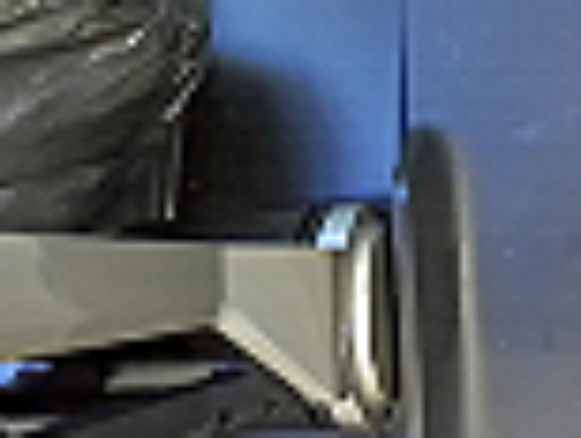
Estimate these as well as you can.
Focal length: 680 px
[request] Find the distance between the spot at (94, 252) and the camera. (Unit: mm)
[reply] It's 209 mm away.
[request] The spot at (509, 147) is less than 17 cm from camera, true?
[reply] no
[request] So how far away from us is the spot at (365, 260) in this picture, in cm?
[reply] I'd estimate 34.4 cm.
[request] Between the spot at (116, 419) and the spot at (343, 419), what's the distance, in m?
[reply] Roughly 0.135 m in a straight line.
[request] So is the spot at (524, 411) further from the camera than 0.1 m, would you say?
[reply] yes
